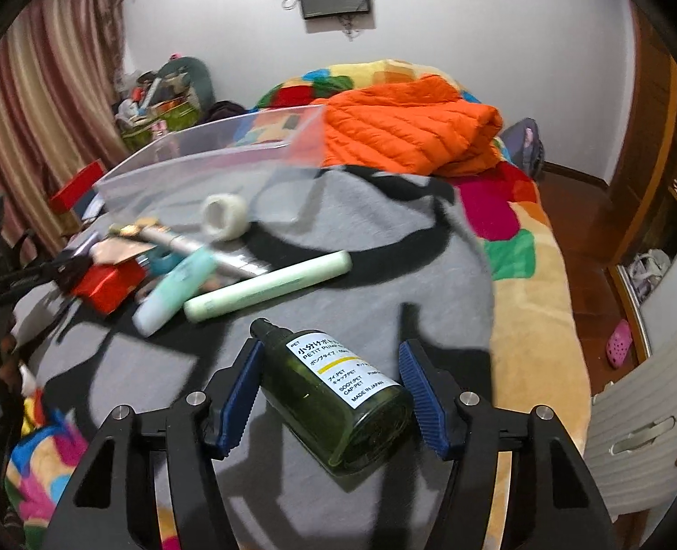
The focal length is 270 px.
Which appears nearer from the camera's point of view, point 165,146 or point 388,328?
point 388,328

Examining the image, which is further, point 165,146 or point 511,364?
point 165,146

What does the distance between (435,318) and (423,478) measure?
0.090m

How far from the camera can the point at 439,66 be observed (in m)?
1.186

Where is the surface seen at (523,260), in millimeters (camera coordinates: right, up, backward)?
(284, 23, -348)

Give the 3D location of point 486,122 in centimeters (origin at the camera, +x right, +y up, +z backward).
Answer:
(27.5, 27.9, -39.0)

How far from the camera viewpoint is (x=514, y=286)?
33.3 cm

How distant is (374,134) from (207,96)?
1646 millimetres

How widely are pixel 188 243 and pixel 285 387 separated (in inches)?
5.62

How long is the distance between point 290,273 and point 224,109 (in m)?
1.095

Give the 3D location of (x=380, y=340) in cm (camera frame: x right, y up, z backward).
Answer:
(2.3, -3.5, -14.5)

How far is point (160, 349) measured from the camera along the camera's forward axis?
0.466 ft

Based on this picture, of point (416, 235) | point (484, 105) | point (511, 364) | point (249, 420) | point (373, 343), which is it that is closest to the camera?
point (249, 420)

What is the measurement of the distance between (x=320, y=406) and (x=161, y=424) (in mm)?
52

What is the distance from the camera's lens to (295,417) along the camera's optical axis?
9.0cm

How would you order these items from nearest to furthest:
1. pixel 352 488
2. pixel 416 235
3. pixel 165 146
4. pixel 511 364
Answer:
pixel 352 488
pixel 416 235
pixel 511 364
pixel 165 146

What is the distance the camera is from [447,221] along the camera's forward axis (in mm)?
206

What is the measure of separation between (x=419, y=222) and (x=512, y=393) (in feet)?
0.674

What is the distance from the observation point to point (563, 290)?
0.302 metres

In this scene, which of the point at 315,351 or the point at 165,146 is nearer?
the point at 315,351

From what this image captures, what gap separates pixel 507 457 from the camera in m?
0.127

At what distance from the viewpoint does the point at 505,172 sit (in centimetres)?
49.2

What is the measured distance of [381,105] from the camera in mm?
529
